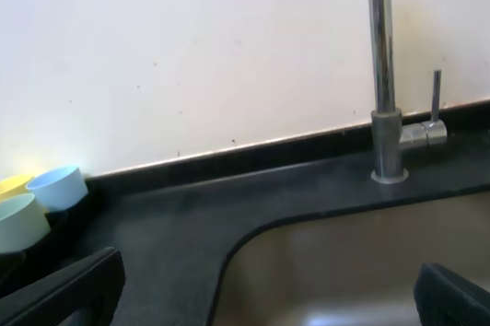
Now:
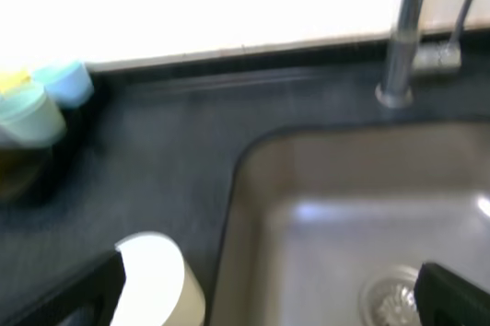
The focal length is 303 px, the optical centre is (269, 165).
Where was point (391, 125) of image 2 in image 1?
[393, 203]
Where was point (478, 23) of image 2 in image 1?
[457, 105]
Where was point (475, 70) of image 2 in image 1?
[468, 146]
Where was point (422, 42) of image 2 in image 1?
[404, 123]
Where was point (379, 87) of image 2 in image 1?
[373, 171]
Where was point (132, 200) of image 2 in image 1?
hidden
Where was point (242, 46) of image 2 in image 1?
[233, 142]
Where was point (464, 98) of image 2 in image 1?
[464, 171]
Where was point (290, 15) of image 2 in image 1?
[277, 112]
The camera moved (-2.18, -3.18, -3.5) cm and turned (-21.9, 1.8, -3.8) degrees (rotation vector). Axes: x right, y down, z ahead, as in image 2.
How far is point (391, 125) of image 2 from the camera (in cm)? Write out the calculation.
In image 1: (393, 203)
Lens distortion: small
Corrected for the turn = (393, 203) rotated by (21.9, -1.8, 3.8) degrees = (385, 94)
Shift in y = 94 − 125 = -31 px
Pixels from centre = 94 − 165 = -71 px
Depth = (focal length × move down − pixels from centre × move ahead) ÷ shift = (303 × (-3.18) − (-71) × (-3.5)) ÷ (-31) = (-963.54 − 248.5) ÷ (-31) = -1212.04 ÷ (-31) = 39.1 cm
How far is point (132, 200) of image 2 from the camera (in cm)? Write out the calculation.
In image 1: hidden, so can't triangulate
Estimated depth ≈ 37.9 cm
